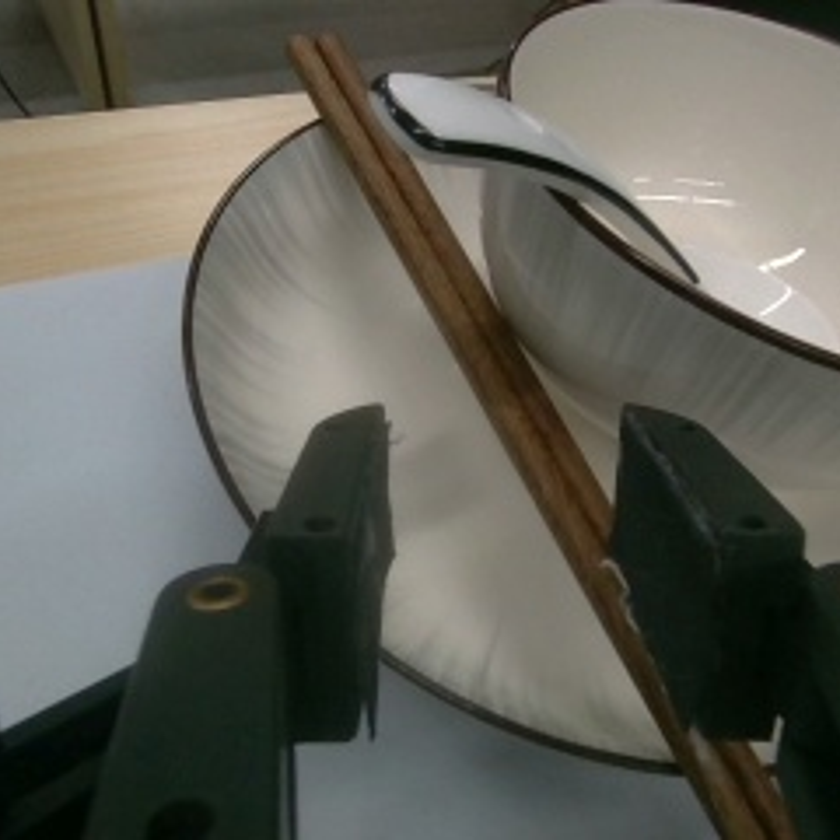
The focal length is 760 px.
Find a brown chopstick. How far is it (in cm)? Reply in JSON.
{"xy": [726, 778], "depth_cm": 9.2}
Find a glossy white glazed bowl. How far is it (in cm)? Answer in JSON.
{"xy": [813, 173], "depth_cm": 17.3}
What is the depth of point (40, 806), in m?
0.05
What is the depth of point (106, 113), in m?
0.26
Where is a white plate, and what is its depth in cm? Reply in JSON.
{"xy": [309, 330], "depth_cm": 17.2}
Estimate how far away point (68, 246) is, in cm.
22.2
